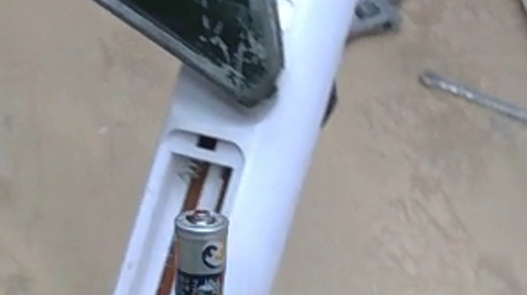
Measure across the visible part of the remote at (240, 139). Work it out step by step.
Actual span ≈ 4.1 cm
Endpoints: (167, 117), (311, 161)
Span in pixels = √((311 − 167)² + (161 − 117)²) = 151 px
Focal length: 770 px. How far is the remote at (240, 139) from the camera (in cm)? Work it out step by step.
Depth = focal length × actual span / span in pixels = 770 × 4.1 / 151 = 20.9 cm
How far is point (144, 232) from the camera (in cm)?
21.1
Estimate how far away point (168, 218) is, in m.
0.211
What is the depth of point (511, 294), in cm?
45.1
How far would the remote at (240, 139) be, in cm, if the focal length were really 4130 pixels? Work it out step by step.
Depth = focal length × actual span / span in pixels = 4130 × 4.1 / 151 = 112.1 cm
